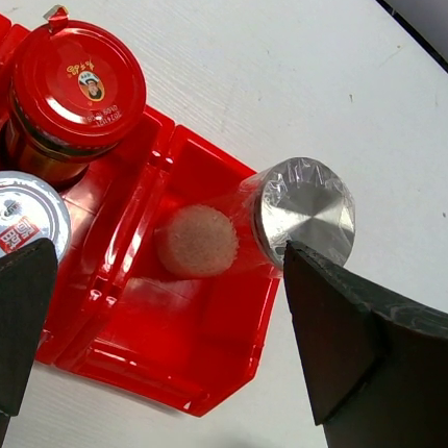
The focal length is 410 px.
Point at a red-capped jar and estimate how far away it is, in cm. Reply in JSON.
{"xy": [78, 90], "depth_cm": 19.6}
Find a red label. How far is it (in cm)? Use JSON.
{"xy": [10, 240], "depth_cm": 20.8}
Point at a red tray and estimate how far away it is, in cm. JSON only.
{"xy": [180, 344], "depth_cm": 33.9}
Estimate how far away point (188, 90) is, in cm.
39.0
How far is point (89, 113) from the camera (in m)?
0.196
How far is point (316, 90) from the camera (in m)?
0.467
